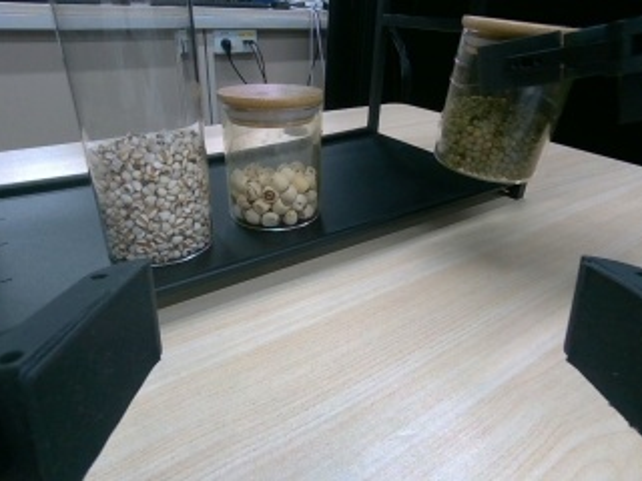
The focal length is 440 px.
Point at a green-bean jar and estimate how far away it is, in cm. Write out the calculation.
Position in the image: (496, 111)
Opposite edges: (447, 86), (561, 111)
Size in pixels = sqrt((561 - 447)^2 + (111 - 86)^2) = 117 px
Physical size: about 6.9 cm
Depth = focal length * physical size / size in pixels = 440 * 6.9 / 117 = 25.9 cm
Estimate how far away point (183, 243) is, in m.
0.26
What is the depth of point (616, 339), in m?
0.08
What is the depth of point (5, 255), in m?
0.27
